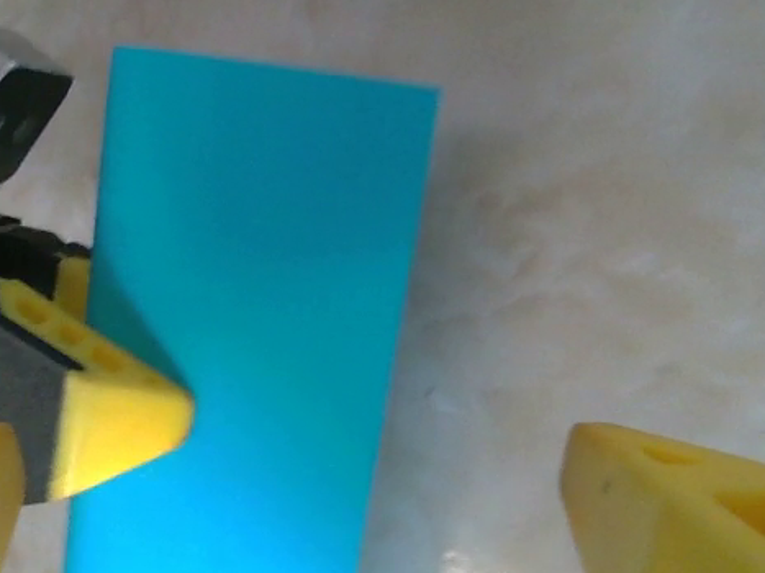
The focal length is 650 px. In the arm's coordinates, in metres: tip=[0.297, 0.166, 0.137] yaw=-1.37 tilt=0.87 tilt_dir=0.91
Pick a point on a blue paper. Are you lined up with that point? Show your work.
Blue paper: pixel (259, 207)
Where the gripper would land if lowered vertically: (545, 385)
Gap right in the picture ~ -0.044 m
Gap up in the picture ~ 0.048 m
Picture right, in the arm's axes = (cos(yaw), sin(yaw)) = (cos(-1.37), sin(-1.37)) = (0.199, -0.980)
Picture up, in the arm's axes = (-sin(yaw), cos(yaw)) = (0.980, 0.199)
Move = gap right * picture right + gap up * picture up = -0.044 * (0.199, -0.980) + 0.048 * (0.980, 0.199) = (0.038, 0.053) m
Target = tip + move = (0.297, 0.166) + (0.038, 0.053) = (0.335, 0.219) m
Distance to move = sqrt(0.038**2 + 0.053**2) = 0.065 m
Lined up (within 0.02 m)? 0.065 >= 0.02, so no
